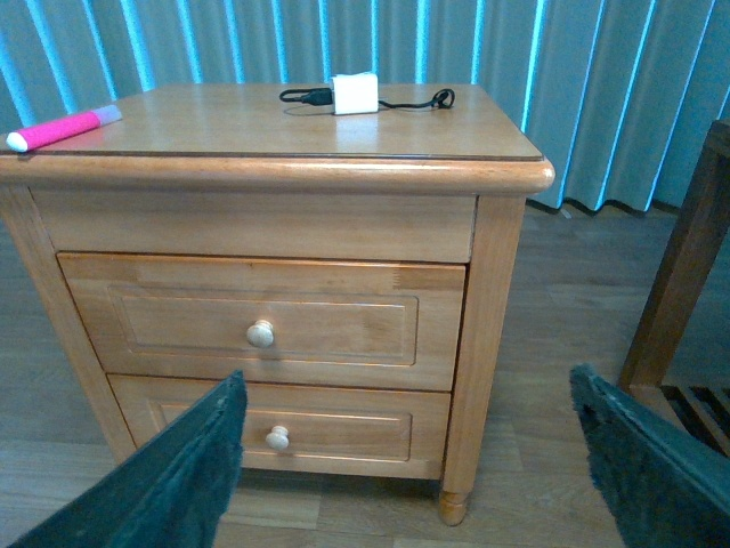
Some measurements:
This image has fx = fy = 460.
<question>What depth does the camera see the spot at (x=224, y=187) at (cm)? A rough figure will do. Digits only.</question>
<answer>36</answer>
<question>does the spot at (x=14, y=435) sit further than 200 centimetres away from the lens
Reply YES or NO.</question>
<answer>NO.</answer>
<question>Compared to the spot at (x=568, y=523), how much farther from the lens is the spot at (x=543, y=42) (cm)? A rough figure will do. Digits only.</question>
<answer>63</answer>
<question>What distance is the spot at (x=423, y=282) from the camera at (cm)? A rough figure will do. Digits only.</question>
<answer>40</answer>
<question>In this image, which is closer: the spot at (x=22, y=516) or the spot at (x=396, y=282)?</question>
<answer>spot at (x=396, y=282)</answer>
